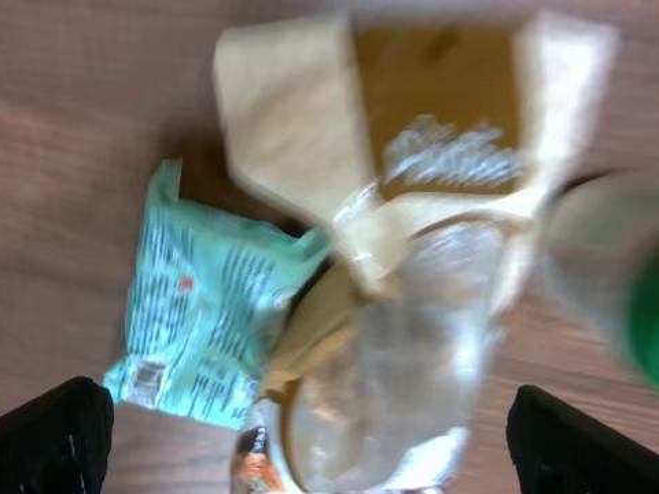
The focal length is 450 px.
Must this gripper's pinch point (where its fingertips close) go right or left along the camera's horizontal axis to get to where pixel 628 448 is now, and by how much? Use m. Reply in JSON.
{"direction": "right", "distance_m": 0.051}

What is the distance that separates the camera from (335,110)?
13.5 cm

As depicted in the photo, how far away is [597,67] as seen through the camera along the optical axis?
0.592 feet

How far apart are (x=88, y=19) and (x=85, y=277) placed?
4.29 inches

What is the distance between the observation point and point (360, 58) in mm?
140

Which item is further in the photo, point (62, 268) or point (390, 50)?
point (62, 268)

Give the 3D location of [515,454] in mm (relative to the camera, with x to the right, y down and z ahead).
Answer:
(39, 44, 95)

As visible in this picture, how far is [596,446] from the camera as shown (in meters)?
0.071

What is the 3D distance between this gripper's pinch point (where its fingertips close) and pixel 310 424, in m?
0.068

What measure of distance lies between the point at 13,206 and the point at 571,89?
0.234 m

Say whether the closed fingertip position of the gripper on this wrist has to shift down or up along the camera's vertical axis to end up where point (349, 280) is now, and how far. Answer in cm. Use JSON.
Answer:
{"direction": "up", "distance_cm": 2.1}

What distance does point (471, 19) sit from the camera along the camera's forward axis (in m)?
0.170

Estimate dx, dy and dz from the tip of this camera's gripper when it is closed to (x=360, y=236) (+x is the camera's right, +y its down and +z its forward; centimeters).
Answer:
(1.5, -3.7, 4.5)

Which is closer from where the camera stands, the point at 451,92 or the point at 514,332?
the point at 451,92

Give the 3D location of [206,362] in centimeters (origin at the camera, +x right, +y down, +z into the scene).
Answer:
(-5.4, 5.1, 19.2)

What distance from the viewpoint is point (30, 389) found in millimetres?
219

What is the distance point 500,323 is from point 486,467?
0.092m

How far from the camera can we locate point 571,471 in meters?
0.077

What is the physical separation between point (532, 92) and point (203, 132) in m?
0.124

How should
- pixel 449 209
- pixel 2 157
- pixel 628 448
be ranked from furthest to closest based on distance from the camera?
pixel 2 157
pixel 449 209
pixel 628 448

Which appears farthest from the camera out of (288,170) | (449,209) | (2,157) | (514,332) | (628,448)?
(514,332)

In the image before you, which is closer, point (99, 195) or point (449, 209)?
point (449, 209)

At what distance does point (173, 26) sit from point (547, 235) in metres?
0.177

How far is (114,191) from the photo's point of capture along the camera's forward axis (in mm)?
187

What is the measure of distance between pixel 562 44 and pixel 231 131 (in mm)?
126

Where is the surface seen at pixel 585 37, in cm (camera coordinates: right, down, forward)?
(9.9, -8.1, 17.6)

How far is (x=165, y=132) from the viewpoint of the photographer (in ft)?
0.590
